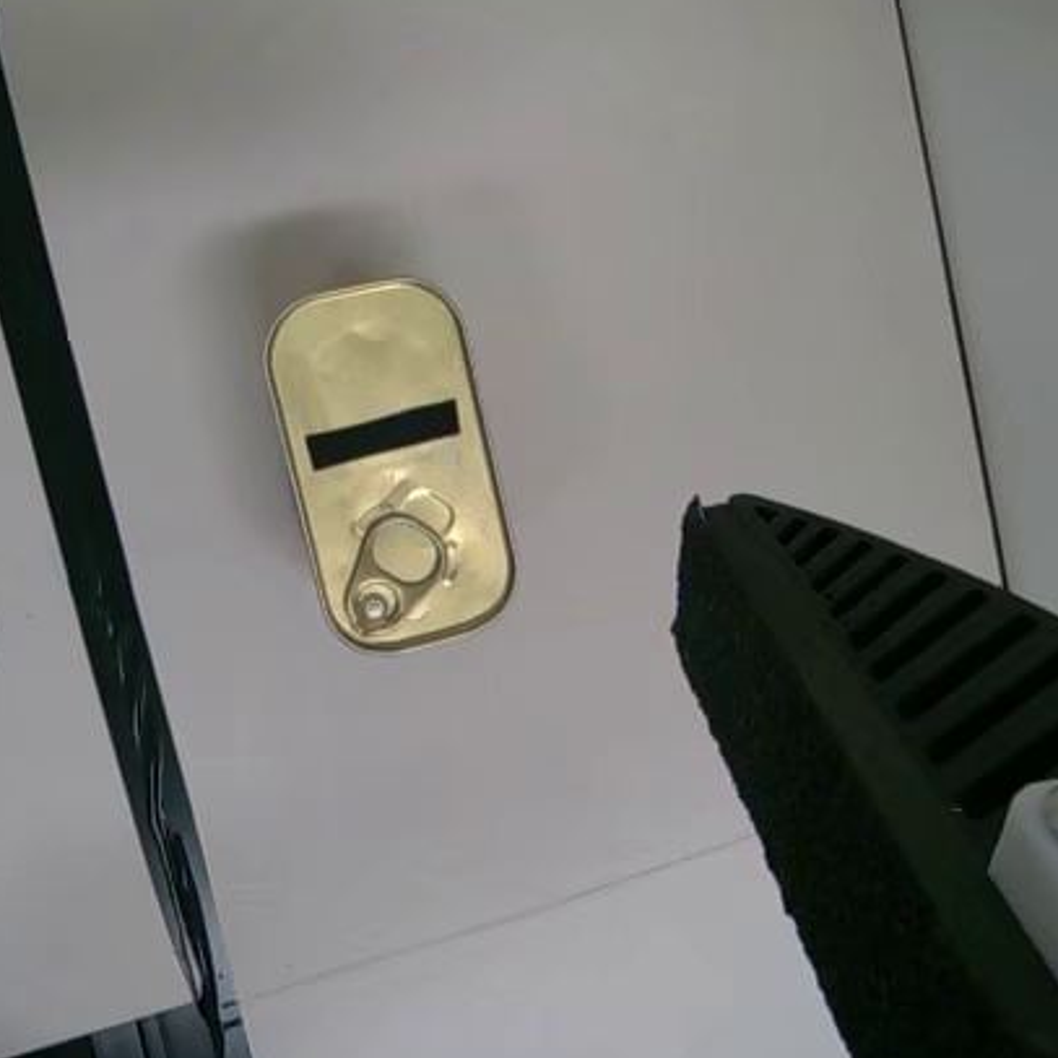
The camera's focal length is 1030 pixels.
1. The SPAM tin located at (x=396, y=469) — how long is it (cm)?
10.0 centimeters
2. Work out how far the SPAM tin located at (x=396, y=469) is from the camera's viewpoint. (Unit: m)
0.283 meters
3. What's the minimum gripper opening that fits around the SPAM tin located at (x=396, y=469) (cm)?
5.5 centimeters
